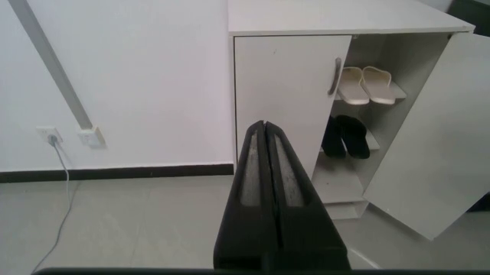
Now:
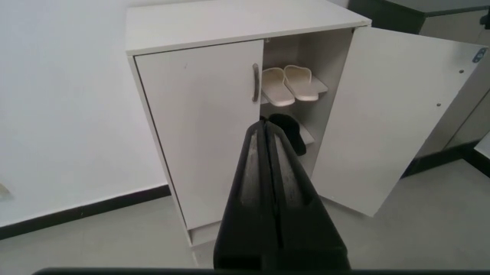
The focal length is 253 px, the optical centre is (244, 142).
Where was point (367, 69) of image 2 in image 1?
[458, 79]
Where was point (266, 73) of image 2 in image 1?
[344, 71]
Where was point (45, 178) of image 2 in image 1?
[132, 136]
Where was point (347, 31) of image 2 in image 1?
[442, 36]
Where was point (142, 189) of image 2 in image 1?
[204, 163]
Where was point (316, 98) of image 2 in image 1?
[392, 102]
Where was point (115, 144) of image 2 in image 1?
[191, 118]
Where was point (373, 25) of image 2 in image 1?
[475, 32]
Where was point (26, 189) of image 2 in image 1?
[116, 142]
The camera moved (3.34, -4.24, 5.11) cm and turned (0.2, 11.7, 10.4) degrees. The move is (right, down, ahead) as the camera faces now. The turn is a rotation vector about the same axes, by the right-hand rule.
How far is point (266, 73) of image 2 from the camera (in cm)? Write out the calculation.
Match in image 1: (344, 71)
Lens distortion: small
Without the rotation = (344, 71) rotated by (-0.2, -11.7, -10.4) degrees = (275, 64)
Parallax in x = 275 − 266 = 9 px, too small to triangulate
Estimated depth ≈ 71.5 cm
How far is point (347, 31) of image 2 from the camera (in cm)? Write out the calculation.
Match in image 1: (442, 36)
Lens distortion: small
Without the rotation = (442, 36) rotated by (-0.2, -11.7, -10.4) degrees = (351, 23)
Parallax in y = 23 − 31 = -8 px, too small to triangulate
Estimated depth ≈ 59.5 cm
